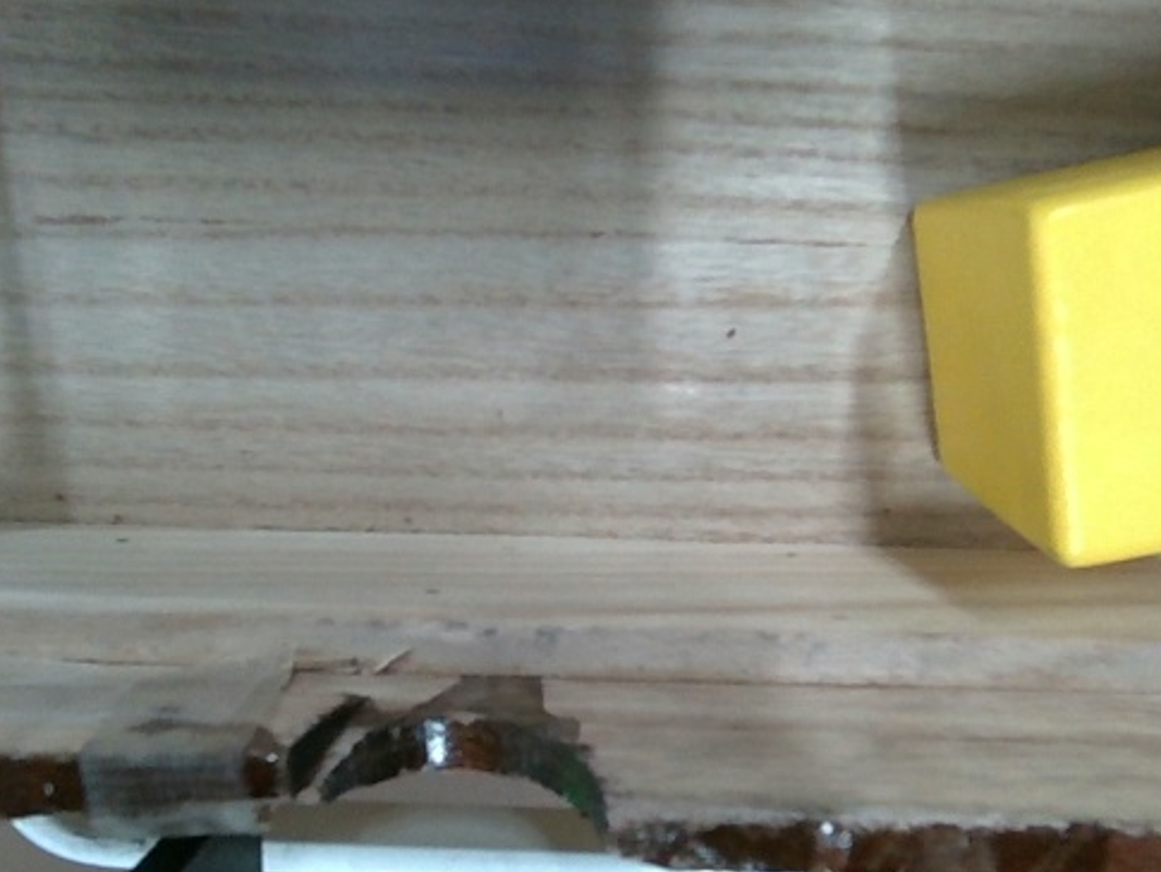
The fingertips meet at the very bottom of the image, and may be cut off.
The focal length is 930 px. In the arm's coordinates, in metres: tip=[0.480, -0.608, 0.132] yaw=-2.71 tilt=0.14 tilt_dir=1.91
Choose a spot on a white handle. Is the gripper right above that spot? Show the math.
White handle: pixel (535, 861)
Spot straight below the gripper: (528, 845)
Error right in the image ≈ 0.002 m
Error up in the image ≈ 0.001 m
Image right, in the arm's axes = (cos(yaw), sin(yaw)) = (cos(-2.71), sin(-2.71)) = (-0.908, -0.418)
Image up, in the arm's axes = (-sin(yaw), cos(yaw)) = (0.418, -0.908)
Move = error right × image right + error up × image up = 0.002 × (-0.908, -0.418) + 0.001 × (0.418, -0.908) = (-0.001, -0.002) m
Goal = tip + move = (0.480, -0.608) + (-0.001, -0.002) = (0.479, -0.610) m
Length of the move = √((-0.001)² + (-0.002)²) = 0.002 m
Lined up (within 0.02 m)? 0.002 < 0.02, so yes
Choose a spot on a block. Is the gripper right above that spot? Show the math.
Block: pixel (1143, 365)
Spot straight below the gripper: (528, 845)
Error right in the image ≈ 0.082 m
Error up in the image ≈ 0.087 m
Image right, in the arm's axes = (cos(yaw), sin(yaw)) = (cos(-2.71), sin(-2.71)) = (-0.908, -0.418)
Image up, in the arm's axes = (-sin(yaw), cos(yaw)) = (0.418, -0.908)
Move = error right × image right + error up × image up = 0.082 × (-0.908, -0.418) + 0.087 × (0.418, -0.908) = (-0.038, -0.113) m
Goal = tip + move = (0.480, -0.608) + (-0.038, -0.113) = (0.442, -0.721) m
Length of the move = √((-0.038)² + (-0.113)²) = 0.119 m
Lined up (within 0.02 m)? 0.119 ≥ 0.02, so no
